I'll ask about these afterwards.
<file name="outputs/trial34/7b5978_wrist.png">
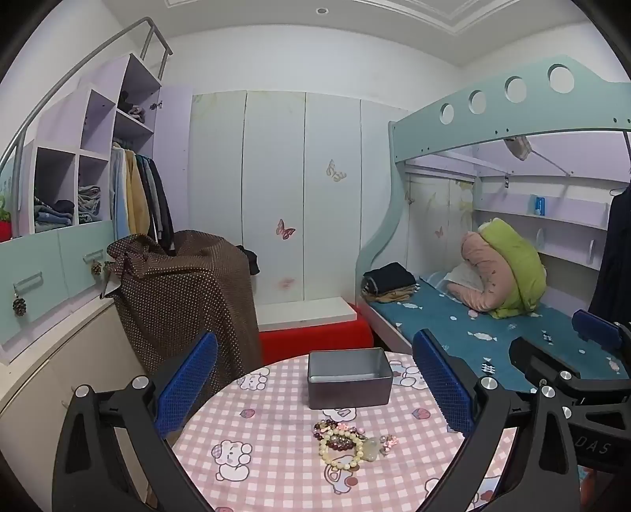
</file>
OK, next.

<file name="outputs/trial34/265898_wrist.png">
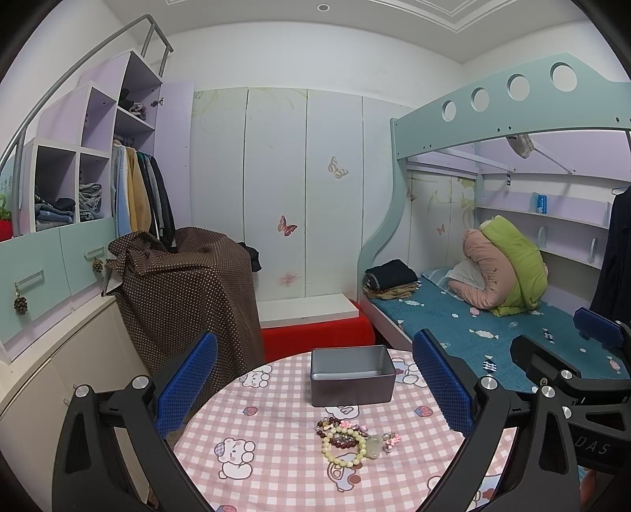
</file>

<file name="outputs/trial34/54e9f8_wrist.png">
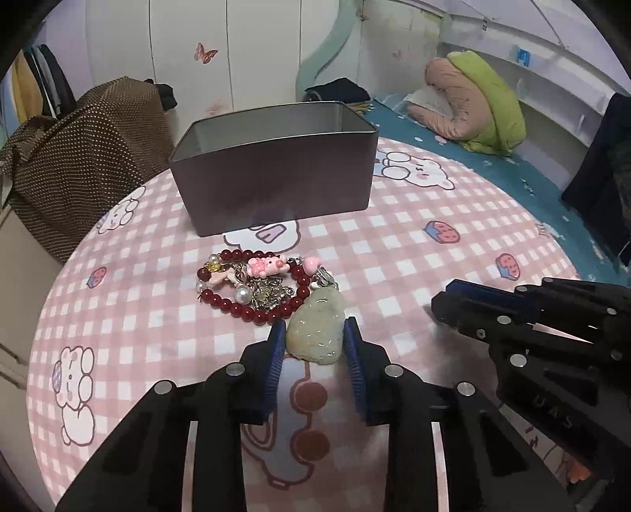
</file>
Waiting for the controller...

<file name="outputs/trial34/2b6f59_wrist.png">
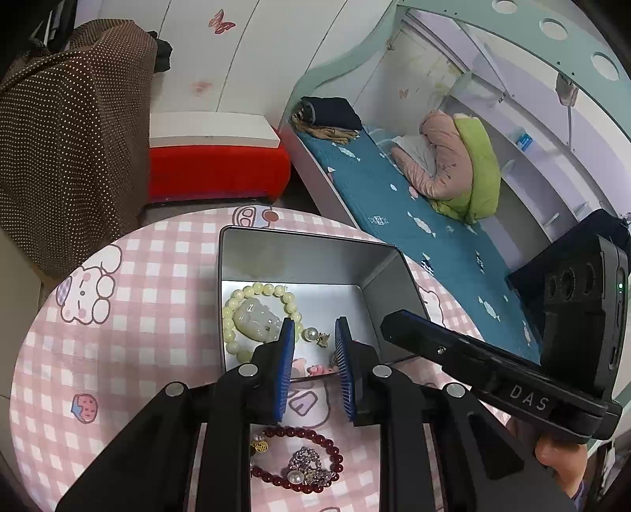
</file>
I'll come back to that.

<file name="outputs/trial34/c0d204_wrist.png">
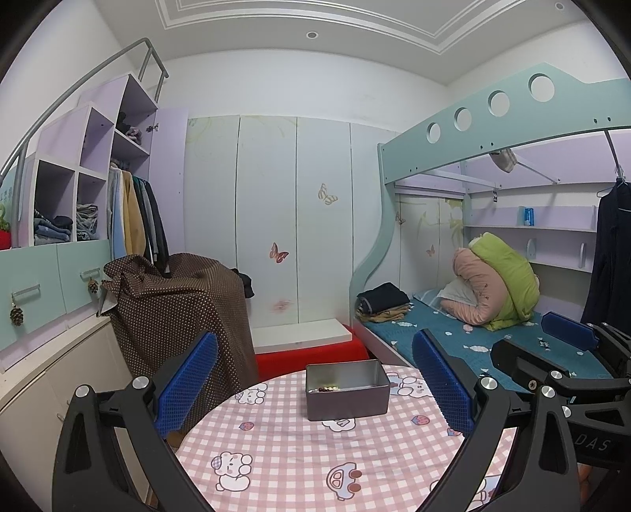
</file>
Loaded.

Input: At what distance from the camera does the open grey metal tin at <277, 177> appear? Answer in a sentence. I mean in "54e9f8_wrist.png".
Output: The estimated depth of the open grey metal tin at <277, 177> from the camera is 0.16 metres.
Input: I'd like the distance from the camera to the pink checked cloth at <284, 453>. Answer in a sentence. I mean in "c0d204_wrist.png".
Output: The pink checked cloth at <284, 453> has a depth from the camera of 0.29 metres.
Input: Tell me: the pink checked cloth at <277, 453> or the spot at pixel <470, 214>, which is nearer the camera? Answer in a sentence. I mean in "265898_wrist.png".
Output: Between the pink checked cloth at <277, 453> and the spot at pixel <470, 214>, the one more in the foreground is the pink checked cloth at <277, 453>.
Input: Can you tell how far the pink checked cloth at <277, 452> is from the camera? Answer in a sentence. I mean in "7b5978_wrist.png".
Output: The distance from the camera to the pink checked cloth at <277, 452> comes out to 0.28 metres.
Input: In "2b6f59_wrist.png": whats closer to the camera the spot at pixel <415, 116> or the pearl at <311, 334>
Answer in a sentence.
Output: Between the spot at pixel <415, 116> and the pearl at <311, 334>, the one more in the foreground is the pearl at <311, 334>.
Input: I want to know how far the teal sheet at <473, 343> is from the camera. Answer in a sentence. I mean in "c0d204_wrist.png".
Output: Seen from the camera, the teal sheet at <473, 343> lies at a depth of 1.08 metres.
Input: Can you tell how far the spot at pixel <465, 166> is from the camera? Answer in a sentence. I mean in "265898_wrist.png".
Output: The scene depth at the spot at pixel <465, 166> is 1.70 metres.
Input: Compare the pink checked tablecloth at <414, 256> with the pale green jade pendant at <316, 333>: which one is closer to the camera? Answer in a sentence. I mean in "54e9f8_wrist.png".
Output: Between the pink checked tablecloth at <414, 256> and the pale green jade pendant at <316, 333>, the one more in the foreground is the pale green jade pendant.
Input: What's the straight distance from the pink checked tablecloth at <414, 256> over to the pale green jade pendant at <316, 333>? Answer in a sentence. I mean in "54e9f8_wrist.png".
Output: Going straight from the pink checked tablecloth at <414, 256> to the pale green jade pendant at <316, 333> covers 0.09 metres.
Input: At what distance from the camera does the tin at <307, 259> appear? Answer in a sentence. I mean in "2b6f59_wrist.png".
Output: Measured from the camera, the tin at <307, 259> is 0.19 metres away.
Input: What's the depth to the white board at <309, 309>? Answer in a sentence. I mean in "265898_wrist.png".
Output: The z-distance from the camera to the white board at <309, 309> is 1.53 metres.
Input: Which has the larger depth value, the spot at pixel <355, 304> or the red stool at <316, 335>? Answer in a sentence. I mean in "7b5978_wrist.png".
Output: From the camera's viewpoint, the farther of the spot at pixel <355, 304> and the red stool at <316, 335> is the spot at pixel <355, 304>.
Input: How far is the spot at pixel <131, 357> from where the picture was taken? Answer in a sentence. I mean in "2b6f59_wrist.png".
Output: The camera is separated from the spot at pixel <131, 357> by 0.13 metres.
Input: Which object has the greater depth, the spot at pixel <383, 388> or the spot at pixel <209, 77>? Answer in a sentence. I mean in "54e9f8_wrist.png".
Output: From the camera's viewpoint, the farther of the spot at pixel <383, 388> and the spot at pixel <209, 77> is the spot at pixel <209, 77>.
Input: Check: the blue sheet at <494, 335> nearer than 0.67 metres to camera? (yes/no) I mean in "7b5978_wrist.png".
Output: No
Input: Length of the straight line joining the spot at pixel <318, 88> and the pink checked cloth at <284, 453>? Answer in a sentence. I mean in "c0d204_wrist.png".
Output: The vector from the spot at pixel <318, 88> to the pink checked cloth at <284, 453> has a length of 2.07 metres.
